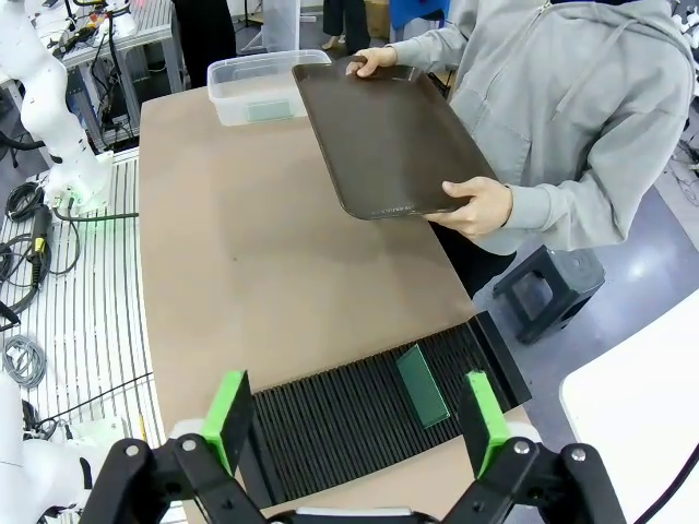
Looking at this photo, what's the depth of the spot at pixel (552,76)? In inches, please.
The depth is 19.9 in.

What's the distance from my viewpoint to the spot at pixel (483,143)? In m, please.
I'd estimate 0.686 m.

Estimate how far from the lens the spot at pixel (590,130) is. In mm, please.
About 513 mm from the camera.

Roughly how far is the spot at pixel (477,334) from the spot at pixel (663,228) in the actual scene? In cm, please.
Close to 255.0 cm.

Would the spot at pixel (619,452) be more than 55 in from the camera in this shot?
no

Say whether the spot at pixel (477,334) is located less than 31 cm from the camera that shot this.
no

